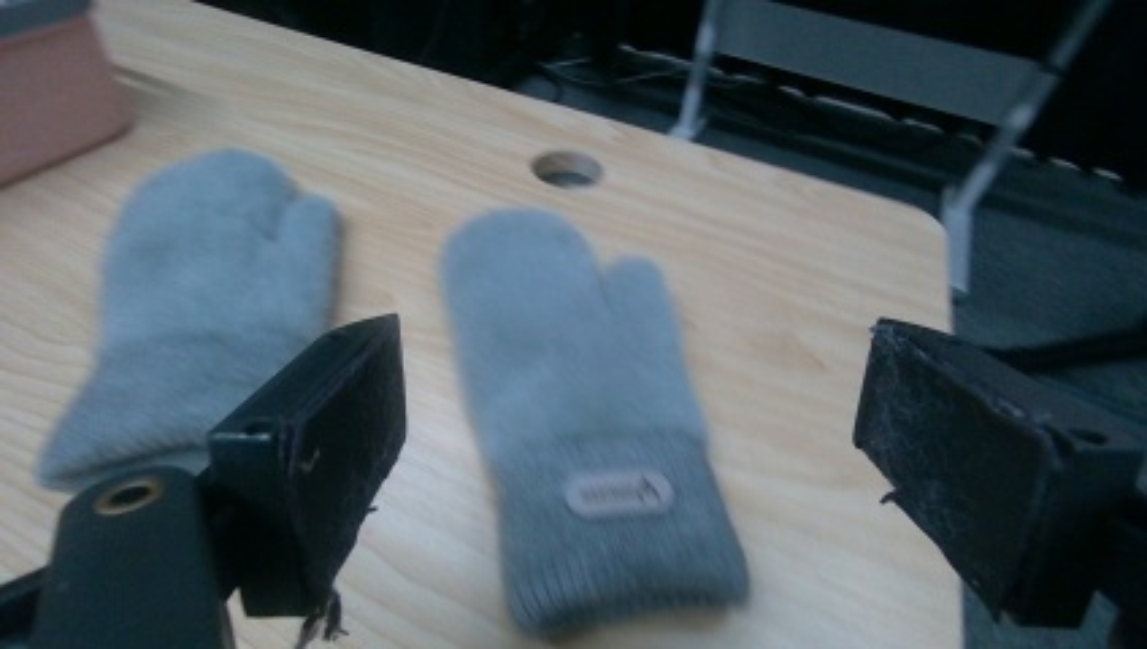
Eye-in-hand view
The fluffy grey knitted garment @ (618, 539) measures 3.4 inches across.
